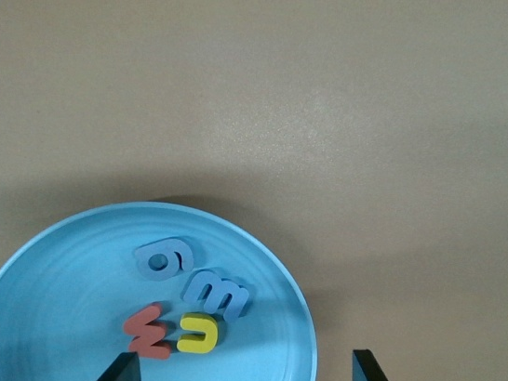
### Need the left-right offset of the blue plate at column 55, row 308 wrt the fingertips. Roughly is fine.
left 119 millimeters

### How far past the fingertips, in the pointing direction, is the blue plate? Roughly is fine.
54 millimeters

